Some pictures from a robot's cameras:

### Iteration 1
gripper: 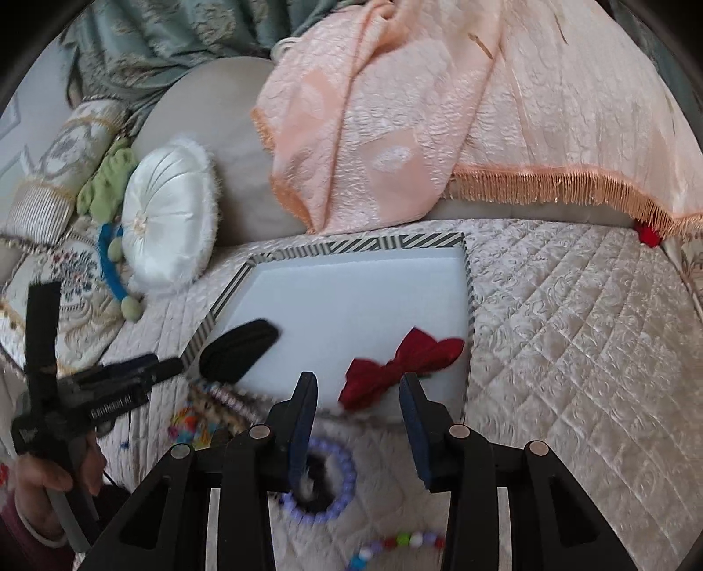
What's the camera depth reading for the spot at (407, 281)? 31.7 cm.
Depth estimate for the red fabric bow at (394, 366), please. 22.0 cm.
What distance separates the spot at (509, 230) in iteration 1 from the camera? 33.3 cm.

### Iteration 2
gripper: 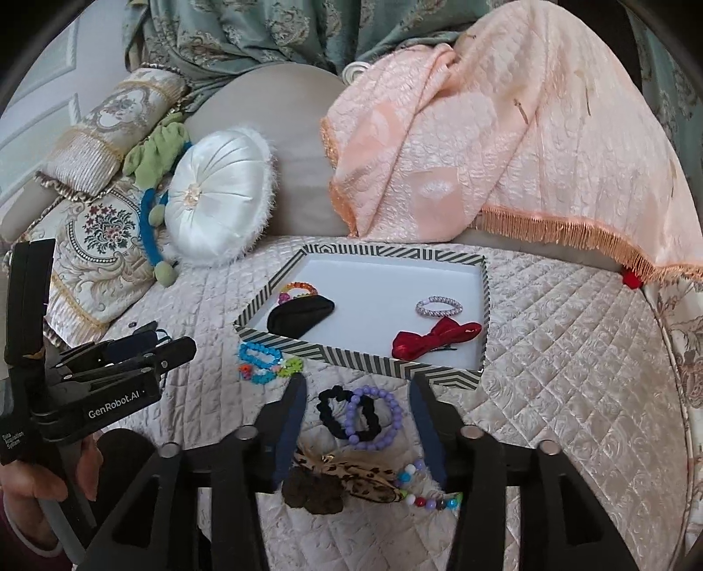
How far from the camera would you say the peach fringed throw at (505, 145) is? 34.0 cm.
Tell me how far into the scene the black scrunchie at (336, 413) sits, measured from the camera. 27.4 cm.
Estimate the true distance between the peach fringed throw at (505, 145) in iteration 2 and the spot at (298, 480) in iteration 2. 54.1 cm.
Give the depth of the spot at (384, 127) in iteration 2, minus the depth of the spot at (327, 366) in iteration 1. 16.2 cm.
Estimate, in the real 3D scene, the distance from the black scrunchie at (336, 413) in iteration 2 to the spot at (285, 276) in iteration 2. 27.4 cm.
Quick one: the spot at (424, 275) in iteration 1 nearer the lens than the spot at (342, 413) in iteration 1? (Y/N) N.
